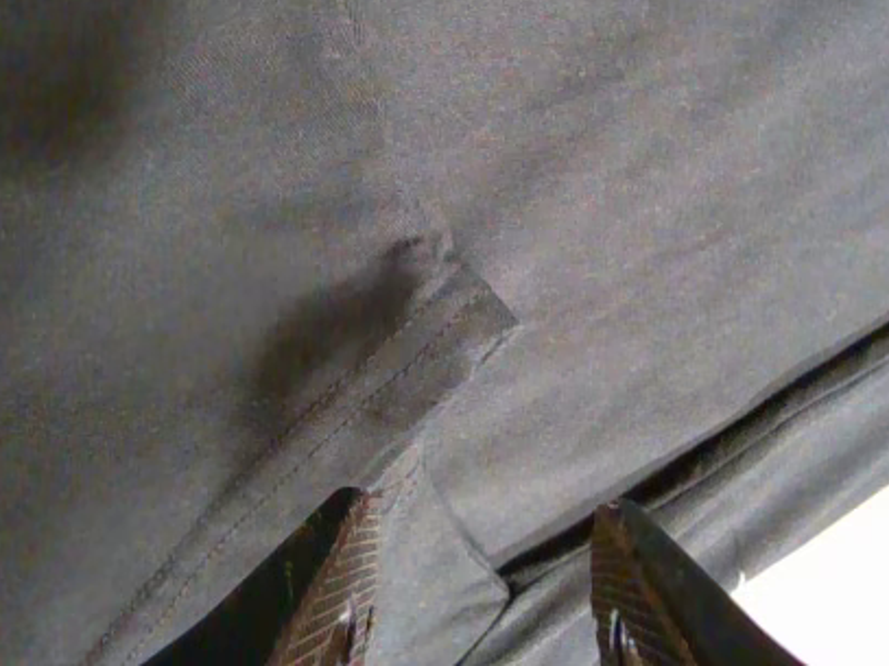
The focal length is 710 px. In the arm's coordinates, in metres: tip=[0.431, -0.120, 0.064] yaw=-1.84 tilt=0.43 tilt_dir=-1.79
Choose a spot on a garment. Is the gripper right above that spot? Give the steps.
Garment: at (577, 193)
Where the gripper would land: (348, 302)
Offset right in the picture: about 0.056 m
Offset up in the picture: about 0.018 m
Picture right, in the arm's axes = (cos(yaw), sin(yaw)) = (cos(-1.84), sin(-1.84)) = (-0.266, -0.964)
Picture up, in the arm's axes = (-sin(yaw), cos(yaw)) = (0.964, -0.266)
Move = offset right * picture right + offset up * picture up = 0.056 * (-0.266, -0.964) + 0.018 * (0.964, -0.266) = (0.002, -0.059) m
New position = tip + move = (0.431, -0.120) + (0.002, -0.059) = (0.433, -0.179) m
Distance to move = sqrt(0.002^2 + (-0.059)^2) = 0.059 m
Lined up (within 0.02 m)? 0.059 >= 0.02, so no
